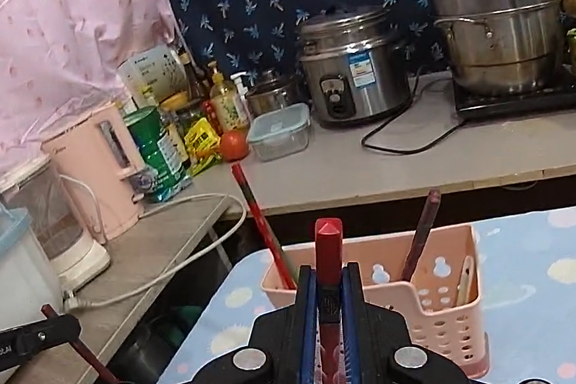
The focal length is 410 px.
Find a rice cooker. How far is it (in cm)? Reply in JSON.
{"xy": [351, 59], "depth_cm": 87.5}
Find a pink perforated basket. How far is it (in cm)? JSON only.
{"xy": [446, 328], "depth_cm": 31.8}
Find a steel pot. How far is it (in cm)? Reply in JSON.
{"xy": [505, 50], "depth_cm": 69.9}
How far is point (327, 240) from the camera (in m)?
0.107
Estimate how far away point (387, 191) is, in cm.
66.5
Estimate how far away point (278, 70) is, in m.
1.296
